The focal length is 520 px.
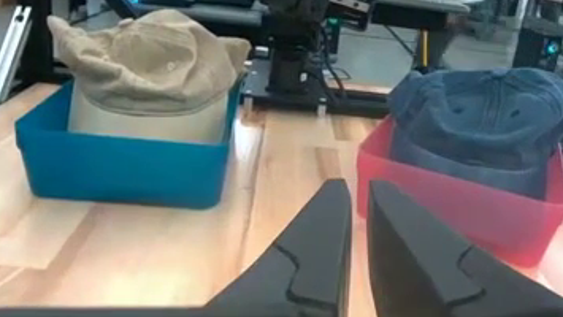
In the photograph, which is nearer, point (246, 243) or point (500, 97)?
point (246, 243)

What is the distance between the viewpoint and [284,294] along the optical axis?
6.2 centimetres

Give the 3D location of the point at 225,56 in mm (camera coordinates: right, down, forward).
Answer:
(-60, -113, 562)

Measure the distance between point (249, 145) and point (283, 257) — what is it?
0.561 metres

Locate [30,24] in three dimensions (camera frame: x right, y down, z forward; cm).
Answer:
(-34.7, -18.7, 71.8)

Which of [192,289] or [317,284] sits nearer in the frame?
[317,284]

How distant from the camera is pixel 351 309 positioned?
0.377m

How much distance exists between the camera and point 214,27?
1.083 meters

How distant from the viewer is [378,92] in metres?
0.819

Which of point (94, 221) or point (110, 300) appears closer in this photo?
point (110, 300)

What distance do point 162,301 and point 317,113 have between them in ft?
1.472

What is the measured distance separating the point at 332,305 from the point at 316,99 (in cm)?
70.4

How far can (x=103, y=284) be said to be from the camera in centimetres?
37.8

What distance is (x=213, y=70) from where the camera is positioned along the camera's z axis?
538mm

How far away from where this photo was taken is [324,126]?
28.17 inches

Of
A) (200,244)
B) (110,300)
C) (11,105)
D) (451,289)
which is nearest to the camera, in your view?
(451,289)

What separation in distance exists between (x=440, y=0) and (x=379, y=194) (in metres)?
1.089

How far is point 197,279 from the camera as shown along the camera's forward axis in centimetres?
39.3

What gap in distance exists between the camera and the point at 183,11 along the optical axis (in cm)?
107.4

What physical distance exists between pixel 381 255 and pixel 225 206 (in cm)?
40.5

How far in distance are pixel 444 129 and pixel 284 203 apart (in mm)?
176

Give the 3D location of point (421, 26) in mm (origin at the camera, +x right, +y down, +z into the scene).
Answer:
(303, -287, 1077)

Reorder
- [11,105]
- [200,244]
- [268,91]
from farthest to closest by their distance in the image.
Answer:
[268,91] > [11,105] > [200,244]
